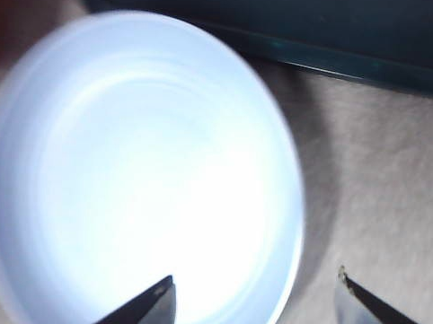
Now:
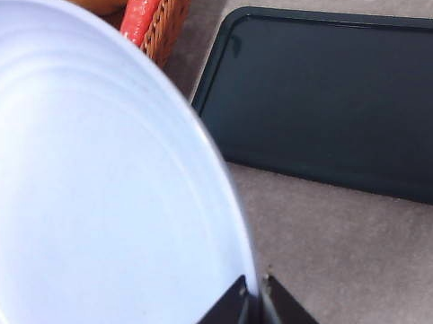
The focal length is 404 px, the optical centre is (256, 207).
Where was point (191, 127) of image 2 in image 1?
moved
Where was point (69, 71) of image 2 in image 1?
out of view
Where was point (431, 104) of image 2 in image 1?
out of view
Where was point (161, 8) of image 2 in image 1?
out of view
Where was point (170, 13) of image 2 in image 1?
out of view
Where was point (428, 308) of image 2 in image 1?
out of view
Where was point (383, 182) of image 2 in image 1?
[419, 72]
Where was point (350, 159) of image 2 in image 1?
[363, 25]
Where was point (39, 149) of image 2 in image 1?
out of view
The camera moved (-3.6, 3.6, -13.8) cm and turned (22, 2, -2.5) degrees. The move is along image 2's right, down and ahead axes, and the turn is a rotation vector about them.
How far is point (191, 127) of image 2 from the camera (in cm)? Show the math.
Match in image 1: it moved, so can't triangulate
Depth ≈ 12.5 cm
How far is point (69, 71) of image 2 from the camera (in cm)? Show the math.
Match in image 1: out of view, so can't triangulate
Depth ≈ 15.1 cm
